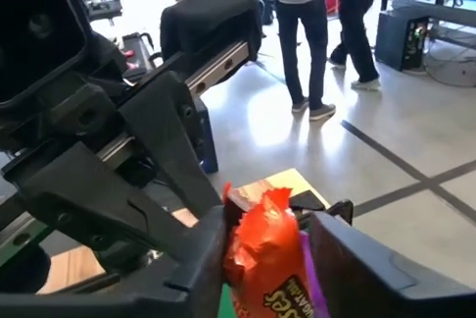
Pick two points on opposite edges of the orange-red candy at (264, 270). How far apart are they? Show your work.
True size ≈ 2.4 cm
Opposite edges: (227, 277), (304, 263)
Size in the image = √((304 - 227)² + (277 - 263)²) = 78 px
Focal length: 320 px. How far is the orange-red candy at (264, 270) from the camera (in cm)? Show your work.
Distance from the camera = focal length · true size / size in the image = 320 · 2.4 / 78 = 9.8 cm
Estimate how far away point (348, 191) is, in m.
1.882
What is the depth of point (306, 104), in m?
2.714
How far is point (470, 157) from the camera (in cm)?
199.1
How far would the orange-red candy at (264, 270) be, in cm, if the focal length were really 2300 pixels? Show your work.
Distance from the camera = focal length · true size / size in the image = 2300 · 2.4 / 78 = 70.8 cm
